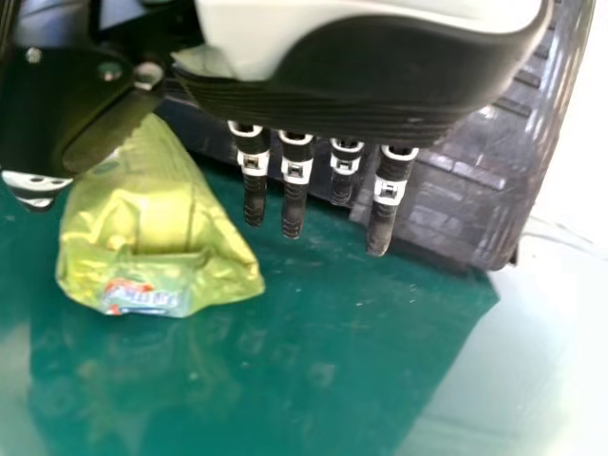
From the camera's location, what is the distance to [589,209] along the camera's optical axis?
478 millimetres

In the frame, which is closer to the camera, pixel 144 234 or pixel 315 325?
pixel 144 234

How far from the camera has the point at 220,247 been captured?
94mm

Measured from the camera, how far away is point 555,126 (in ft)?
0.54

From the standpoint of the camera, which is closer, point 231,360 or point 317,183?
point 231,360

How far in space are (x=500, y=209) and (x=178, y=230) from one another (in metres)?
0.17

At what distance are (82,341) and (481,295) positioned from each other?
7.93 inches

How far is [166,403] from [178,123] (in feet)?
0.75

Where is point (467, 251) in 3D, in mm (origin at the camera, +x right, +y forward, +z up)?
(90, 195, -27)

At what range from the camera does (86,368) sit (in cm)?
7.4

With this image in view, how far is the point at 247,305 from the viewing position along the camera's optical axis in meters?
0.12

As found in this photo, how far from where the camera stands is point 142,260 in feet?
0.28

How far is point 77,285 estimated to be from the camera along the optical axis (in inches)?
2.90

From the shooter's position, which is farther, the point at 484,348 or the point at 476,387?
the point at 484,348

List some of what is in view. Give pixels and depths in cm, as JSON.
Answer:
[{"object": "packet", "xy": [153, 228], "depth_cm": 8.6}]

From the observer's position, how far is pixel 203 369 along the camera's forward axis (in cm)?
8.9

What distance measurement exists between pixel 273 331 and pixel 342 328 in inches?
1.13

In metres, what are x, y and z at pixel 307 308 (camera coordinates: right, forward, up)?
(-0.004, 0.135, -0.041)
